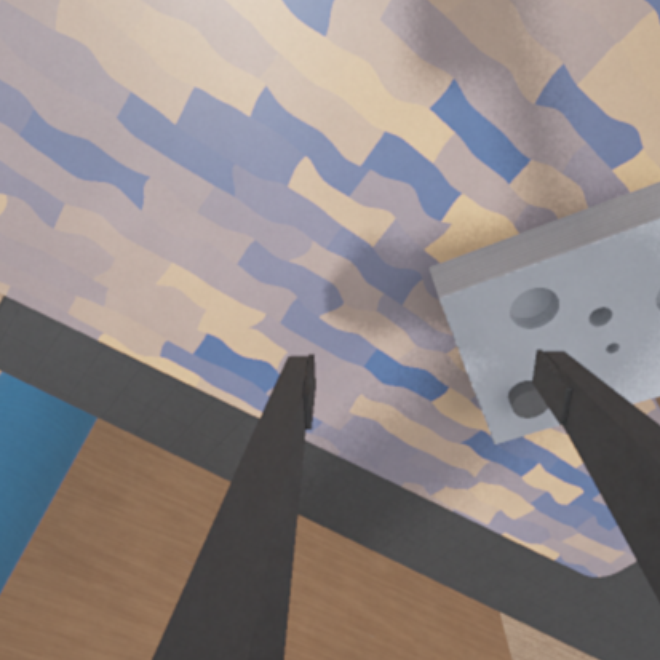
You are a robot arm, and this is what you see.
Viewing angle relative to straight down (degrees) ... 35 deg
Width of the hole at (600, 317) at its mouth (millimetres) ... 9 mm
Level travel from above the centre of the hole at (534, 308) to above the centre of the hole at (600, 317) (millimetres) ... 25 mm
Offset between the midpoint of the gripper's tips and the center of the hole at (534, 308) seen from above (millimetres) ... 43 mm
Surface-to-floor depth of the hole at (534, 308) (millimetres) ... 7 mm
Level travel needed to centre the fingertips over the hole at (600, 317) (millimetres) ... 68 mm
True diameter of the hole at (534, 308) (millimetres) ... 18 mm
